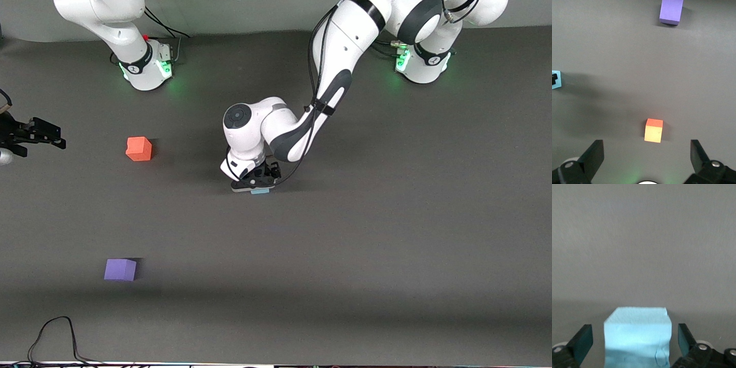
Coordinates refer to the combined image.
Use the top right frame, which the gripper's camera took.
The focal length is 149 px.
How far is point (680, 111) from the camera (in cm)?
56.5
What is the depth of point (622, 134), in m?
0.610
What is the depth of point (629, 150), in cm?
62.5
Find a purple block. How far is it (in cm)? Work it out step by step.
Pixel: (670, 11)
Endpoints: (660, 9), (680, 12)
Size in the image = √((680 - 660)² + (12 - 9)²) = 20 px
Real size ≈ 6.0 cm
Depth = focal length · real size / size in the image = 149 · 6.0 / 20 = 44.7 cm
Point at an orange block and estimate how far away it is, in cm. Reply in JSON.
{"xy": [653, 130], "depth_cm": 53.0}
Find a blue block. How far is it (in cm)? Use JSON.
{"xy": [558, 82], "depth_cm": 56.5}
